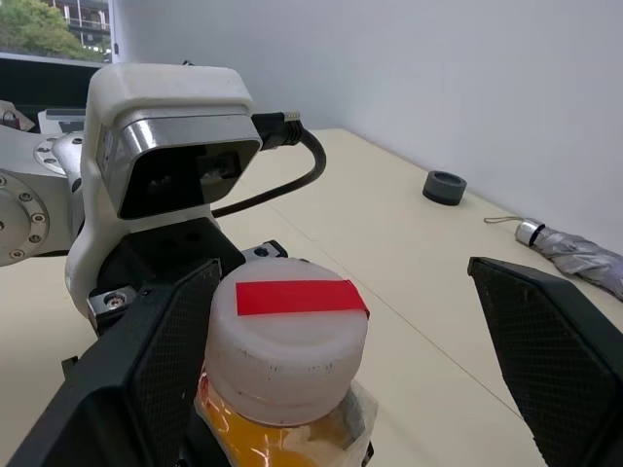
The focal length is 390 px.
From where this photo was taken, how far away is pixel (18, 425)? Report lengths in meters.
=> Approximately 0.223 meters.
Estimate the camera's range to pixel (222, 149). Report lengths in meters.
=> Pixel (222, 149) sits about 0.122 meters away.
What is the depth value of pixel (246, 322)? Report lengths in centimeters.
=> About 9.2 centimeters from the camera.
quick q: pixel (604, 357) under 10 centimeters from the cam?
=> Yes
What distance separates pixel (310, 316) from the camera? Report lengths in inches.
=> Estimated at 3.8 inches.
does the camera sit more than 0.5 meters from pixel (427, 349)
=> No
